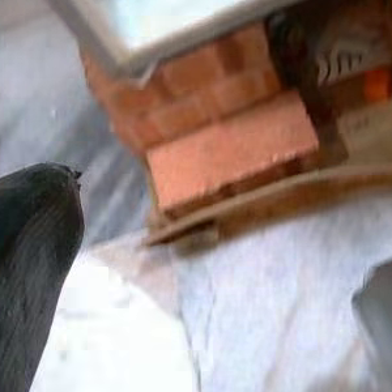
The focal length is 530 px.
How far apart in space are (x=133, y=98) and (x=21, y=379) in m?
0.54

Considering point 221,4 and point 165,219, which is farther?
point 165,219

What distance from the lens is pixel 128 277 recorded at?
690mm

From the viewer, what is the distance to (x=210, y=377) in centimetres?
60.4

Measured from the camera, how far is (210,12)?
50.4 cm

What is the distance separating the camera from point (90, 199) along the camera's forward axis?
766mm

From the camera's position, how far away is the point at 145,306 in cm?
66.6

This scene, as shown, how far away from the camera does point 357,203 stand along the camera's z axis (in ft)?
2.06

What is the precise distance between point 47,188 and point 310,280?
0.55 metres

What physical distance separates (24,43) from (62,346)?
1.785ft

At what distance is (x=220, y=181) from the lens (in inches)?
24.66

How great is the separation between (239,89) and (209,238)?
18.5 cm

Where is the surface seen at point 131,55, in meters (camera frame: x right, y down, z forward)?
(-0.063, -0.137, 0.518)

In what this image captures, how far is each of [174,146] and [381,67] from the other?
0.29 meters

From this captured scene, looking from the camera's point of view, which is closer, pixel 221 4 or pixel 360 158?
pixel 221 4

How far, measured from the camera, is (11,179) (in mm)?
85

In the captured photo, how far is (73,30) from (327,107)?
356 millimetres

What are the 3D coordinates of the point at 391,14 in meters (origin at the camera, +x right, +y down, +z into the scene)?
(0.226, -0.209, 0.597)

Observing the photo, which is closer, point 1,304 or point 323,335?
point 1,304

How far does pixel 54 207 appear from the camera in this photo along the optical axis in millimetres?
87

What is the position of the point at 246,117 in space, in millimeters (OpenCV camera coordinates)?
(61, -97, 649)

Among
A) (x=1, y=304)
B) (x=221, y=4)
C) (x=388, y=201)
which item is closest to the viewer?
(x=1, y=304)

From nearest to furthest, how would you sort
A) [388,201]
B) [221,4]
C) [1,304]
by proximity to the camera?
[1,304], [221,4], [388,201]
